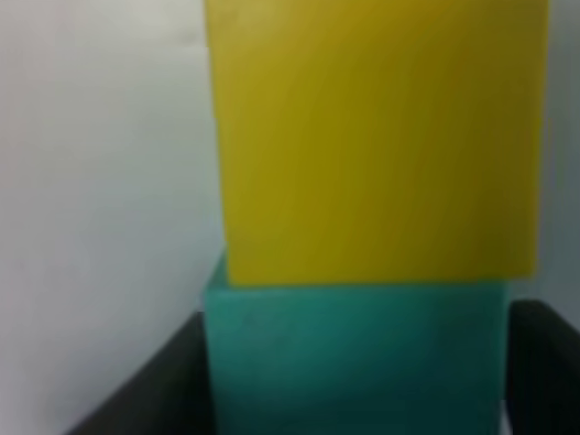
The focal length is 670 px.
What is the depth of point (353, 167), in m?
0.086
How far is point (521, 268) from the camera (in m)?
0.090
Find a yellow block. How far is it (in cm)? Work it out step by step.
Location: (379, 87)
Edges: (217, 129), (541, 116)
Apparent size = sqrt((541 - 217)**2 + (129 - 116)**2) = 324 px
Physical size ~ 4.0 cm
Distance from the camera = focal length * physical size / apparent size = 670 * 4.0 / 324 = 8.3 cm
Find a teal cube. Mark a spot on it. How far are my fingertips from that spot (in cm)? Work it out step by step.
Where the fingertips would meet: at (352, 338), depth ~ 12.0 cm
Teal cube: at (326, 360), depth ~ 9.6 cm
Forward = object depth - fingertip depth = 9.6 - 12.0 = -2.4 cm
Right of the fingertips ~ -0.4 cm
Down from the fingertips ~ -0.3 cm
Distance = sqrt(forward**2 + right**2 + down**2) = sqrt((-2.4)**2 + (-0.4)**2 + (-0.3)**2) = 2.5 cm
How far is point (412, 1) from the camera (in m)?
0.080
